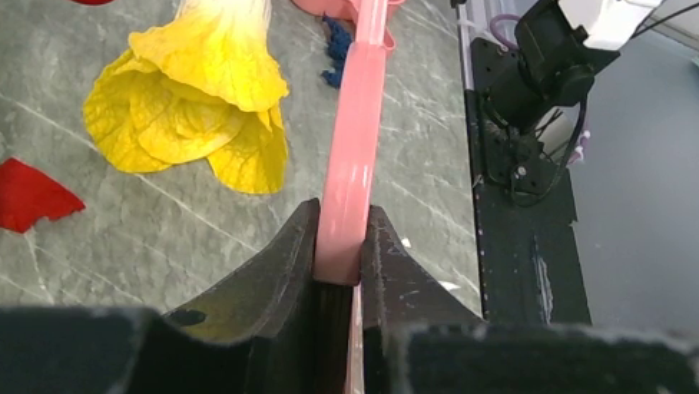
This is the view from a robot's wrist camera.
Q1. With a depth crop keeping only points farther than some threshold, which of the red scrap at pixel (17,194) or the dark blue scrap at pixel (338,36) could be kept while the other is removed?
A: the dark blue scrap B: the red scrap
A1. A

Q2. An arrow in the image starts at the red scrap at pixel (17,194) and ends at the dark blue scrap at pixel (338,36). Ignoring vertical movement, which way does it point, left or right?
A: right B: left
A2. A

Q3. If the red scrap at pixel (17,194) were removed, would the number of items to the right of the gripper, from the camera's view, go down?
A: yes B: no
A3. B

